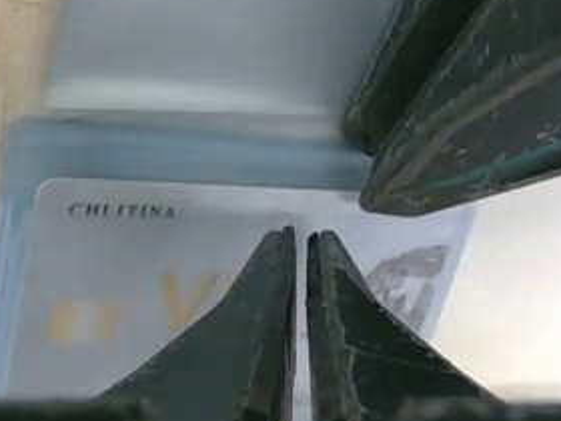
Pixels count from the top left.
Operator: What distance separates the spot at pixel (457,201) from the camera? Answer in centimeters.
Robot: roughly 14.8 cm
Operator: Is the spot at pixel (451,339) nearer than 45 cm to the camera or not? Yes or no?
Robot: yes
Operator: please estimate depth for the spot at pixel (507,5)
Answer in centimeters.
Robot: roughly 11.7 cm
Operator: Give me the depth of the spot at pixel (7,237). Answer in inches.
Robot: roughly 5.4 in
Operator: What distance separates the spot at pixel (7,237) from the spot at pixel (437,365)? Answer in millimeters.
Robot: roughly 77 mm
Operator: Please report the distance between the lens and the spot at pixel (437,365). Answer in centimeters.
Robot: roughly 8.9 cm
